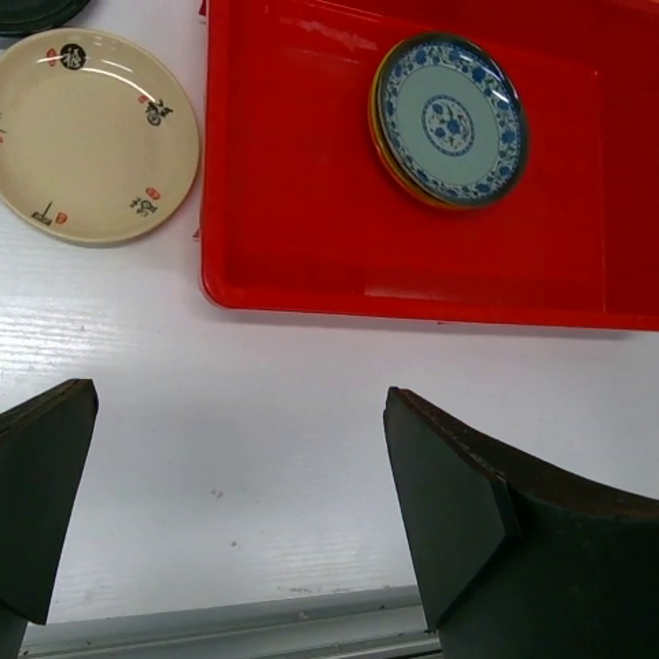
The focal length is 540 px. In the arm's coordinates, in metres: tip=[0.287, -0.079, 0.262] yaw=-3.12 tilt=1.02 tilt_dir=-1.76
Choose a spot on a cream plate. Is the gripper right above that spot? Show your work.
Cream plate: at (85, 136)
Spot straight below the gripper: (136, 392)
Error right in the picture ≈ -0.042 m
Error up in the picture ≈ 0.180 m
Picture right, in the arm's axes = (cos(yaw), sin(yaw)) = (cos(-3.12), sin(-3.12)) = (-1.000, -0.022)
Picture up, in the arm's axes = (-sin(yaw), cos(yaw)) = (0.022, -1.000)
Move = error right × picture right + error up × picture up = -0.042 × (-1.000, -0.022) + 0.180 × (0.022, -1.000) = (0.046, -0.179) m
Target = tip + move = (0.287, -0.079) + (0.046, -0.179) = (0.333, -0.258) m
Length of the move = √(0.046² + (-0.179)²) = 0.185 m
Lined up (within 0.02 m)? 0.185 ≥ 0.02, so no
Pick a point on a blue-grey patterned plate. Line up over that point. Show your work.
Blue-grey patterned plate: at (452, 113)
Spot straight below the gripper: (136, 392)
Error right in the picture ≈ 0.251 m
Error up in the picture ≈ 0.236 m
Picture right, in the arm's axes = (cos(yaw), sin(yaw)) = (cos(-3.12), sin(-3.12)) = (-1.000, -0.022)
Picture up, in the arm's axes = (-sin(yaw), cos(yaw)) = (0.022, -1.000)
Move = error right × picture right + error up × picture up = 0.251 × (-1.000, -0.022) + 0.236 × (0.022, -1.000) = (-0.246, -0.242) m
Target = tip + move = (0.287, -0.079) + (-0.246, -0.242) = (0.041, -0.321) m
Length of the move = √((-0.246)² + (-0.242)²) = 0.345 m
Lined up before moving (within 0.02 m)? 0.345 ≥ 0.02, so no
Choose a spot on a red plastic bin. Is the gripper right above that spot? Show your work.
Red plastic bin: at (308, 229)
Spot straight below the gripper: (136, 392)
Error right in the picture ≈ 0.130 m
Error up in the picture ≈ 0.129 m
Picture right, in the arm's axes = (cos(yaw), sin(yaw)) = (cos(-3.12), sin(-3.12)) = (-1.000, -0.022)
Picture up, in the arm's axes = (-sin(yaw), cos(yaw)) = (0.022, -1.000)
Move = error right × picture right + error up × picture up = 0.130 × (-1.000, -0.022) + 0.129 × (0.022, -1.000) = (-0.127, -0.132) m
Target = tip + move = (0.287, -0.079) + (-0.127, -0.132) = (0.160, -0.211) m
Length of the move = √((-0.127)² + (-0.132)²) = 0.183 m
Lined up (within 0.02 m)? 0.183 ≥ 0.02, so no
